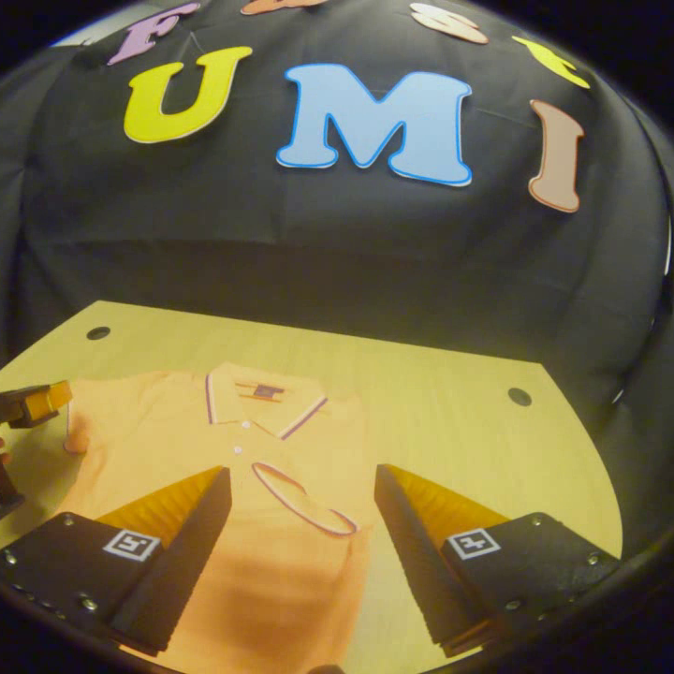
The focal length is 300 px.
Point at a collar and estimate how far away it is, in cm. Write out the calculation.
Pixel: (241, 385)
Edges: (205, 391), (315, 413)
Apparent size = √((315 - 205)² + (413 - 391)²) = 112 px
True size ≈ 15.2 cm
Depth = focal length · true size / apparent size = 300 · 15.2 / 112 = 40.7 cm
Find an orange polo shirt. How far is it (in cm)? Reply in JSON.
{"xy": [163, 424], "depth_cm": 33.4}
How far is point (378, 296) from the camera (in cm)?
53.8
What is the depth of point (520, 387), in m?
0.454
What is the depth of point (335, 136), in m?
0.403
